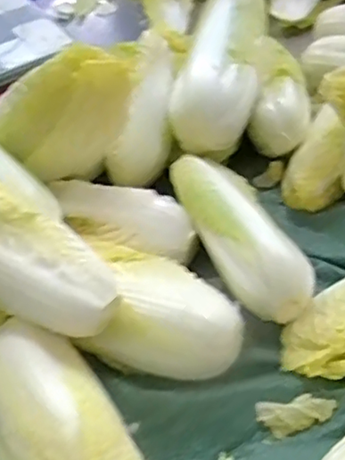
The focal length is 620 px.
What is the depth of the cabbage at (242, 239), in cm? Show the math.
Opposite edges: (176, 159), (300, 313)
Real span ≈ 18.8 cm
Apparent span = sqrt((300 - 176)^2 + (313 - 159)^2) = 198 px
Distance = focal length * real span / apparent span = 620 * 18.8 / 198 = 58.9 cm
